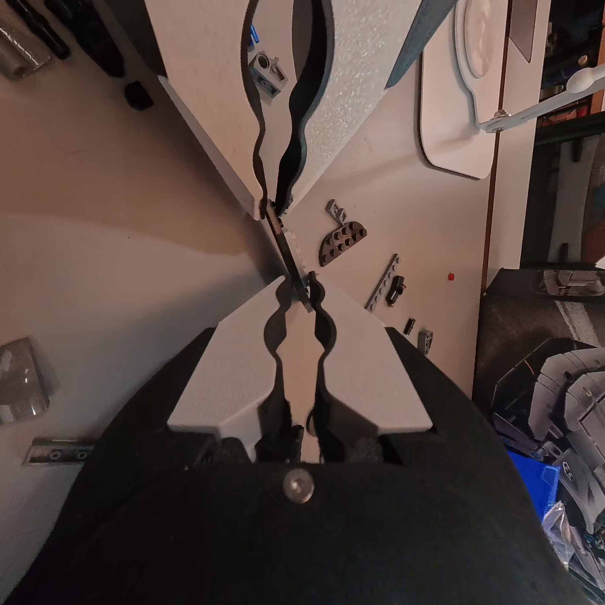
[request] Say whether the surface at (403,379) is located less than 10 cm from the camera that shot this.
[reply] Yep
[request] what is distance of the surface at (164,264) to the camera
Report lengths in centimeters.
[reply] About 11.5 cm
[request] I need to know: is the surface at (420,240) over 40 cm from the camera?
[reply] Nope
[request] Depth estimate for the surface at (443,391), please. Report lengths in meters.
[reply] About 0.072 m
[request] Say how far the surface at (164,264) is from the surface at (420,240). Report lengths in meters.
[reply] About 0.220 m
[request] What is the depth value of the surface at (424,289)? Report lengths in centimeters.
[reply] About 26.3 cm
